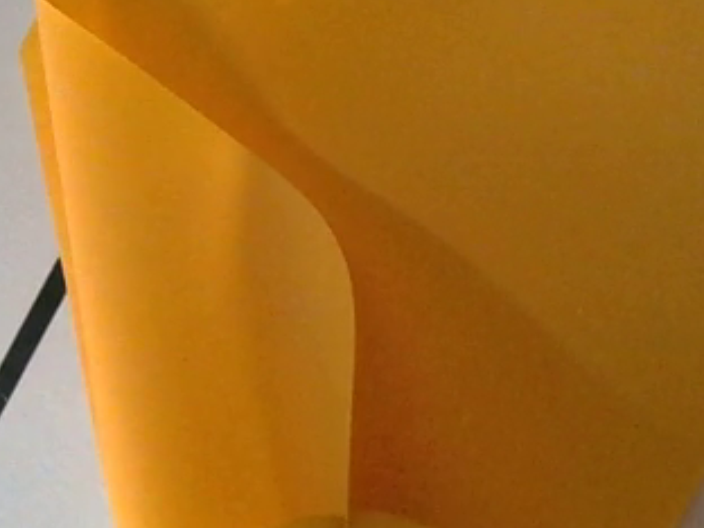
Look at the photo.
what is distance between the sheet @ (619, 91) and pixel (1, 463)
Measure in metres.
Answer: roughly 0.091 meters
Estimate the distance between the camera and the sheet @ (619, 91). Measure in metres.
Answer: roughly 0.087 meters
Does pixel (420, 233) fall at a range of less than 0.068 meters from the camera? (yes/no)
Answer: no
What's the 3D distance pixel (515, 308) to pixel (89, 486) in metres?
Answer: roughly 0.059 meters
